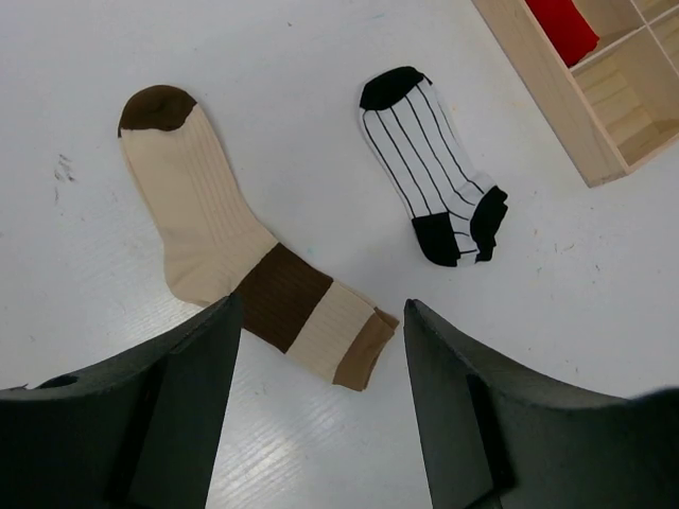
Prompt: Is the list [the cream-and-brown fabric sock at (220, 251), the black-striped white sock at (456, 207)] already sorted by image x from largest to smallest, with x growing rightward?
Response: No.

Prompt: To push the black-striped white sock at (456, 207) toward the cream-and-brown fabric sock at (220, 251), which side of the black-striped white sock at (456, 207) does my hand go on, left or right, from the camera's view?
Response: Right.

